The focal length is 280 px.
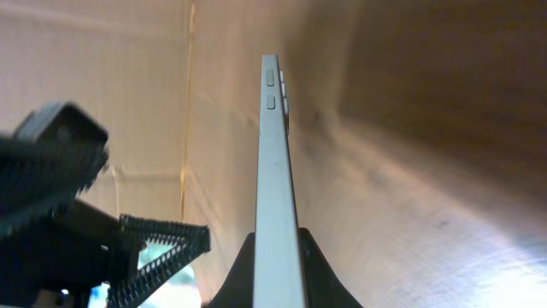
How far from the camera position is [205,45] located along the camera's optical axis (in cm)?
58.5

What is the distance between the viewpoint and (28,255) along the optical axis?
0.157m

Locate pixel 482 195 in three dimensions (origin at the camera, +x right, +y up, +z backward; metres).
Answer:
(0.091, -0.018, -0.118)

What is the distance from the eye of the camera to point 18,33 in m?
0.585

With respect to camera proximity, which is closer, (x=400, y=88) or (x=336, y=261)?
(x=400, y=88)

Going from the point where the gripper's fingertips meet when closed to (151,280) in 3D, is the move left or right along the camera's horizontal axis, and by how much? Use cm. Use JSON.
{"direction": "left", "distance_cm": 7.9}

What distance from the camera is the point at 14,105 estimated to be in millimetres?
616

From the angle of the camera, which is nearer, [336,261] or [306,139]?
[336,261]

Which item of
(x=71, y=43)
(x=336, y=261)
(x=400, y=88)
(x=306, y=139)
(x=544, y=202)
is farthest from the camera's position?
(x=71, y=43)

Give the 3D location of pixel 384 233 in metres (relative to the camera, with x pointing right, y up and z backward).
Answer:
(0.068, -0.048, -0.166)

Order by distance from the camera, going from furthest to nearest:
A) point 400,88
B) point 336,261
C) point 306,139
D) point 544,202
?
point 306,139 → point 336,261 → point 400,88 → point 544,202

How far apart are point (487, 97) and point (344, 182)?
10.1 cm

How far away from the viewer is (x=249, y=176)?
0.359 metres

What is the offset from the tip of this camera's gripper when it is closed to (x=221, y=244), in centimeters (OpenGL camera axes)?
(-8.2, -11.8, -37.0)

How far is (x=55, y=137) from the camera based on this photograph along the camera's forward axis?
7.32 inches

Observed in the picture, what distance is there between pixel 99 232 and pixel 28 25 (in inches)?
25.44

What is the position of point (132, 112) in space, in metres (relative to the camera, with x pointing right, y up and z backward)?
(-0.355, 0.103, -0.707)

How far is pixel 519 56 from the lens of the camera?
4.24 inches

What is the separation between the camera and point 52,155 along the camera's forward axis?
0.113 metres

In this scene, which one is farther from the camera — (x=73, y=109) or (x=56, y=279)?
(x=73, y=109)

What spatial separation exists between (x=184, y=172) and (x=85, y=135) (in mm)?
609

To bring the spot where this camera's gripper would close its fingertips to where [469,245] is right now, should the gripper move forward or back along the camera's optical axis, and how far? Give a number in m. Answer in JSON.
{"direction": "forward", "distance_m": 0.028}

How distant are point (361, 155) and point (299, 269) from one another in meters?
0.130

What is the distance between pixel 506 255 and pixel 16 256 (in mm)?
238

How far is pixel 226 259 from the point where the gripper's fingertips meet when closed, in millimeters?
23

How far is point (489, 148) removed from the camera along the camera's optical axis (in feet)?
0.381

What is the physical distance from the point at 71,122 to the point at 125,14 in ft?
1.888
